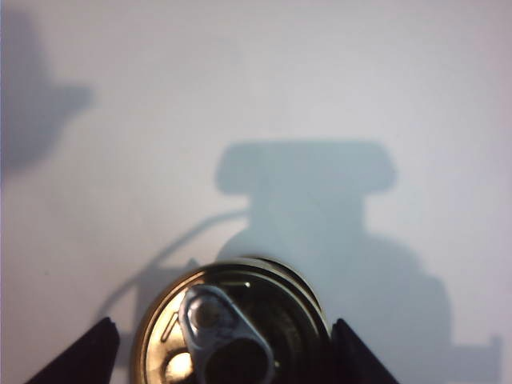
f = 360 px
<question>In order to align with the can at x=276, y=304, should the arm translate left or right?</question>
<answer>It's right for the can at x=276, y=304.</answer>
